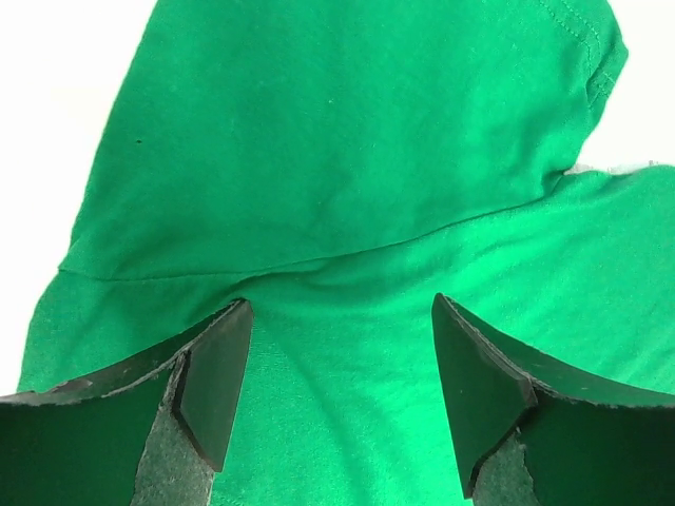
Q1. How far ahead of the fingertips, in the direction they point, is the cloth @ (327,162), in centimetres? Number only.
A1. 4.1

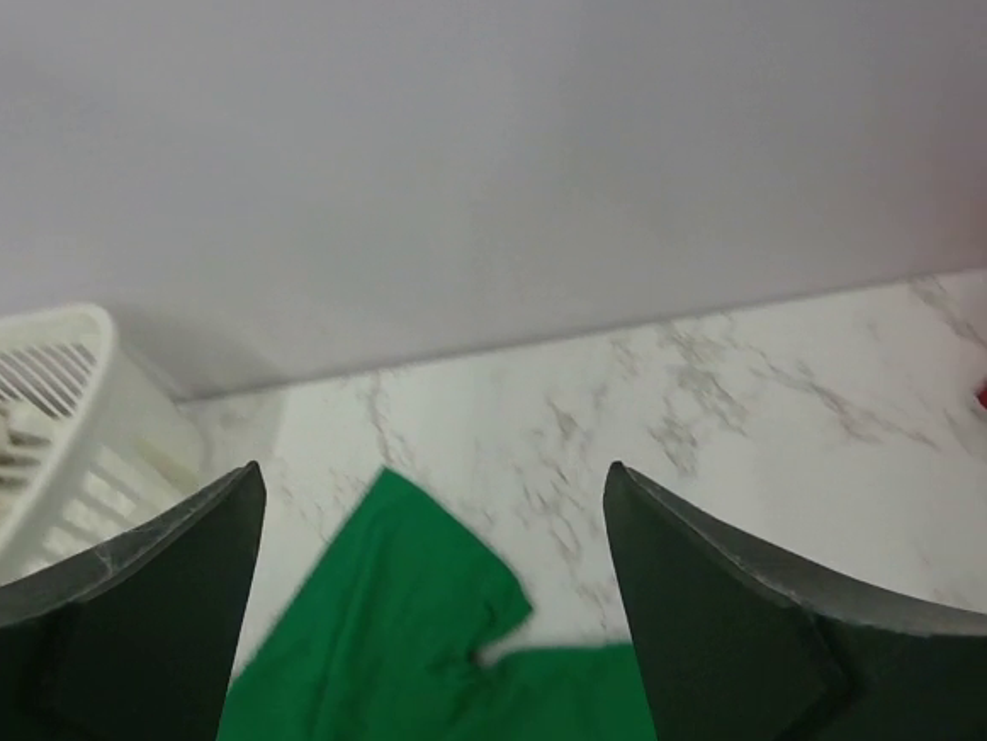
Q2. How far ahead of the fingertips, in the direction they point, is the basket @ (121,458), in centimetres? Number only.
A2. 21.3

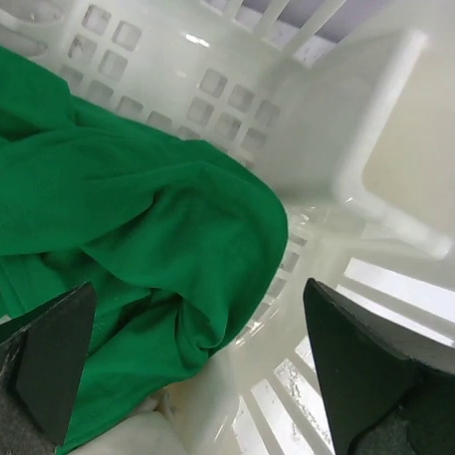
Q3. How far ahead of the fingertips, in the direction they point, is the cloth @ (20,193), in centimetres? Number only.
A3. 4.6

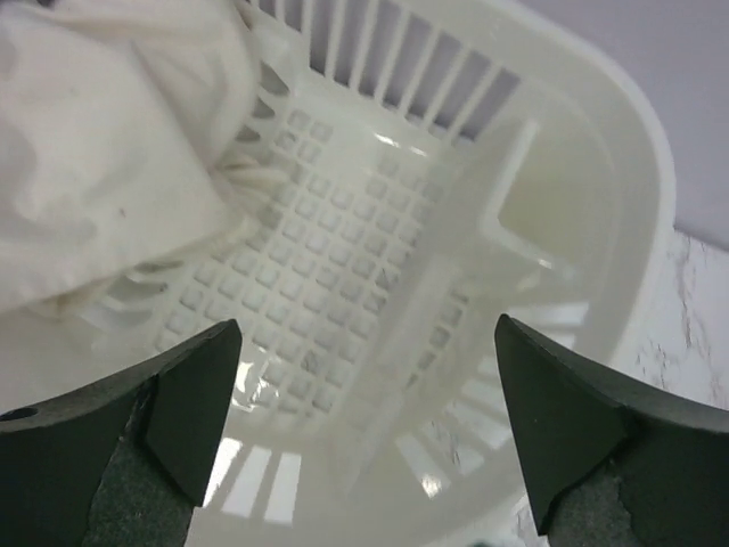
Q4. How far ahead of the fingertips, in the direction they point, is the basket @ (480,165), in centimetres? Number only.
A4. 20.1

